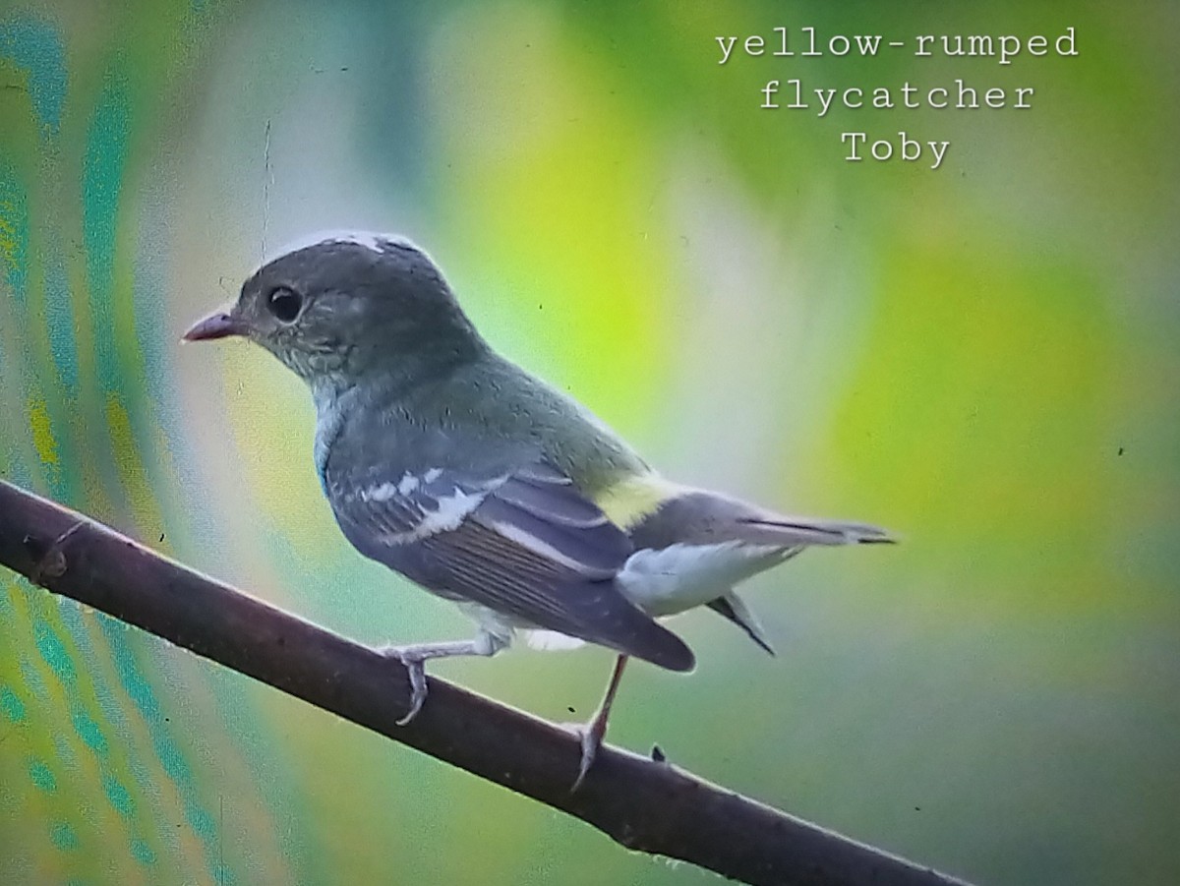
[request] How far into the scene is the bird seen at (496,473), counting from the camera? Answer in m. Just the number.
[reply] 0.306
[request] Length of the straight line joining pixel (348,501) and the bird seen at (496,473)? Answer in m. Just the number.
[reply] 0.027
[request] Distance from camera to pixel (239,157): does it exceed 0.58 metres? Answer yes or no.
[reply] no
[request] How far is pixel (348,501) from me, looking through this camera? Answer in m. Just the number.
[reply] 0.313
